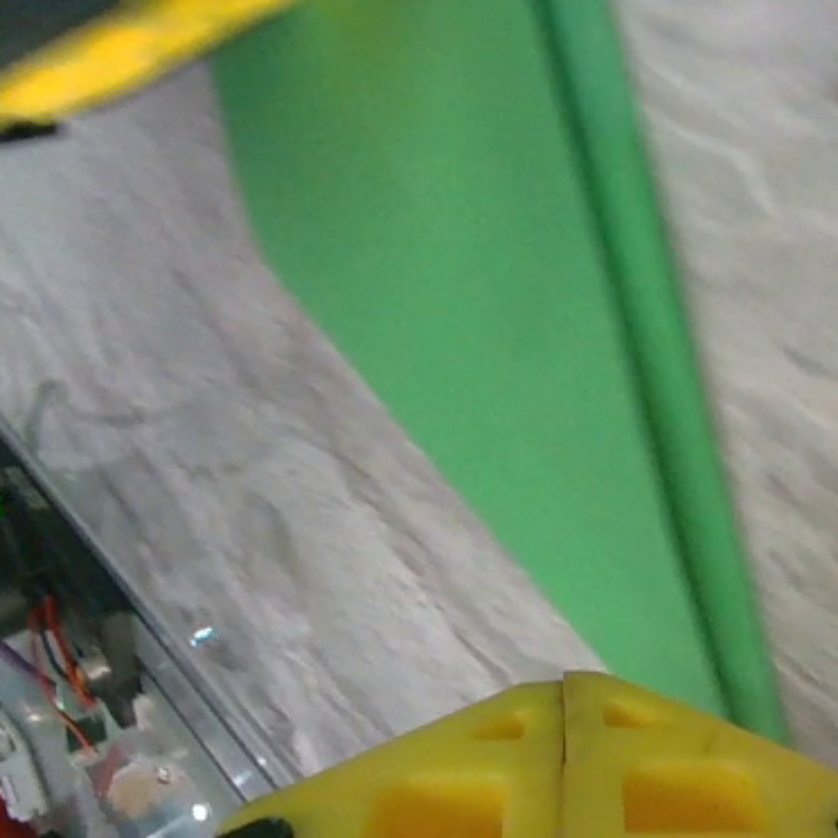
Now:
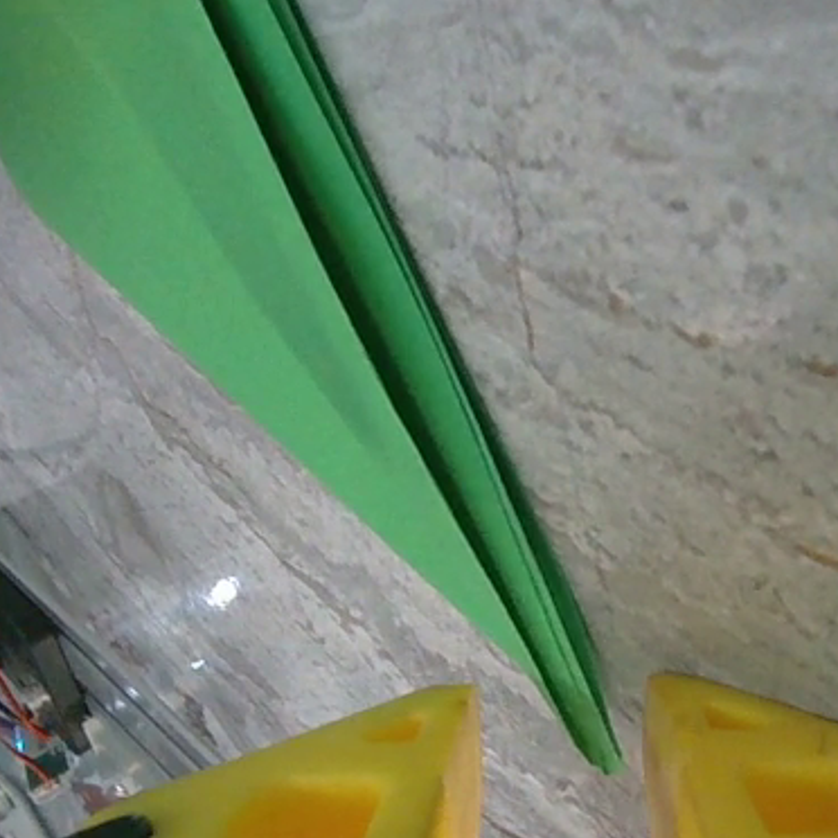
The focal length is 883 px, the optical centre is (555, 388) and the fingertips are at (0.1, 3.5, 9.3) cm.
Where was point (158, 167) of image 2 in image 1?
[447, 273]
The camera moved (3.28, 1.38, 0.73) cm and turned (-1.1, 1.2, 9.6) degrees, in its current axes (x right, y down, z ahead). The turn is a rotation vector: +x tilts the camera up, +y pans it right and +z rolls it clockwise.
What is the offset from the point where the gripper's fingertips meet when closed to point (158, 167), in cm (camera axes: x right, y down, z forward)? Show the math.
Match in image 1: (447, 273)
Lens distortion: small
Without the rotation = (447, 273) rotated by (1.1, -1.2, -9.6) degrees = (409, 277)
Shift in x = 409 - 158 = 251 px
Pixels from centre = 409 - 555 = -146 px
Depth = (focal length · move right - pixels from centre · move ahead) / shift = (883 · 3.28 - (-146) · 0.73) / 251 = (2896.24 - (-106.58)) / 251 = 3002.82 / 251 = 12.0 cm
Right of the camera = (x - centre x) · depth / focal length = (158 - 555) · 12.0 / 883 = -5.4 cm
Down from the camera = (y - centre y) · depth / focal length = (167 - 388) · 12.0 / 883 = -3.0 cm
Offset = (right, down, depth) - fingertips = (-5.4, -3.0, 12.0) - (0.1, 3.5, 9.3) = (-5.5, -6.5, 2.7) cm
Between the fingers? no
